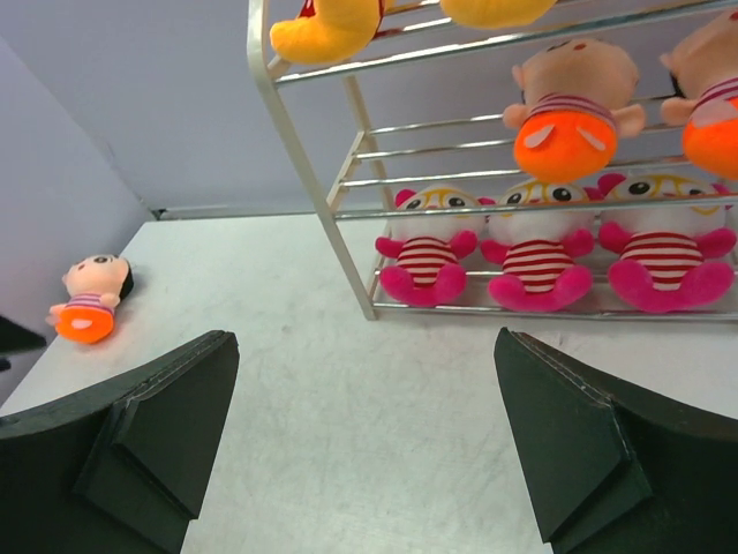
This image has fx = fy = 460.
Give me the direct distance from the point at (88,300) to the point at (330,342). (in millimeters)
445
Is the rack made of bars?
Yes, metal bars.
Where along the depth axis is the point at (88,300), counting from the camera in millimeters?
767
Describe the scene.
Plush toys sit on a metal rack with several tiers, including pink ones with striped bellies on the bottom and dolls with orange bottoms above them. Another doll lies by itself on the pale surface to the left. Two dark gripper fingers reach in from the bottom of the view.
